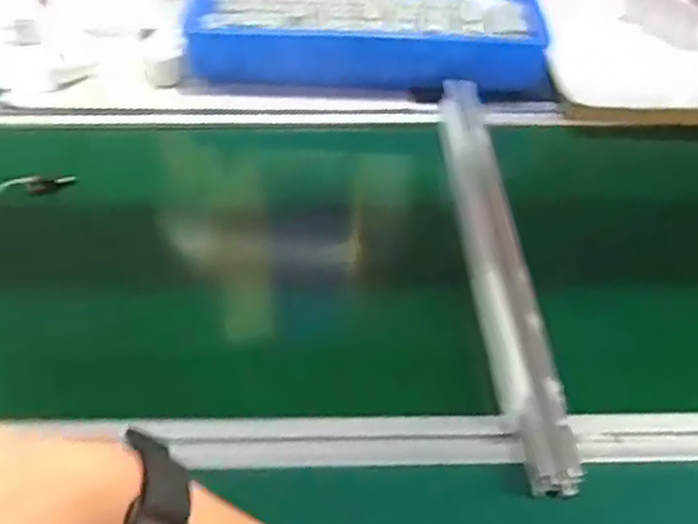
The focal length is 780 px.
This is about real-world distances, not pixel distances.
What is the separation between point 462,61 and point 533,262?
0.46 meters

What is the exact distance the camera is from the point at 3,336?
0.88 metres

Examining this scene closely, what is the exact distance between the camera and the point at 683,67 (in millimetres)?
1018

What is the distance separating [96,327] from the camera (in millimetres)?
931

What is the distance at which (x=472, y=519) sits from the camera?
1.947ft

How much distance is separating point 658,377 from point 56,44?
96.9cm

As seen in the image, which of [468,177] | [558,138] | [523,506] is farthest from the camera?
[558,138]

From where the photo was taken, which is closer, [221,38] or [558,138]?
[221,38]

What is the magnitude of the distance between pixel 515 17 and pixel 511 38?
40 millimetres

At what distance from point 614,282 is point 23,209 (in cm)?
84.5

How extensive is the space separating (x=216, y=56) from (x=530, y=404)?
1.857 feet

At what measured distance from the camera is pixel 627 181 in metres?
1.14

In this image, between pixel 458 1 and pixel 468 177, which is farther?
pixel 458 1

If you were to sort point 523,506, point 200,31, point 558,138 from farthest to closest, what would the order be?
point 558,138 → point 200,31 → point 523,506

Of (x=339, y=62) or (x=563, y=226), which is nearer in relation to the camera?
(x=339, y=62)

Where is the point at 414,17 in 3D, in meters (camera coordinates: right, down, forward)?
(0.081, -0.302, 0.948)

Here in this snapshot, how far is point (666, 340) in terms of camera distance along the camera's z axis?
45.51 inches

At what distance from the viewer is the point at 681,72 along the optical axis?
1019 millimetres

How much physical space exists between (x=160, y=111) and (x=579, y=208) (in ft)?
2.14

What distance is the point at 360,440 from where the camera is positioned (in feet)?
1.92

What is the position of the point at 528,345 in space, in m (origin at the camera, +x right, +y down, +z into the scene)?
(0.138, 0.064, 0.611)

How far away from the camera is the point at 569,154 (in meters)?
1.19

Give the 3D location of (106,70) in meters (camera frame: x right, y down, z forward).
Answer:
(-0.296, -0.234, 0.925)
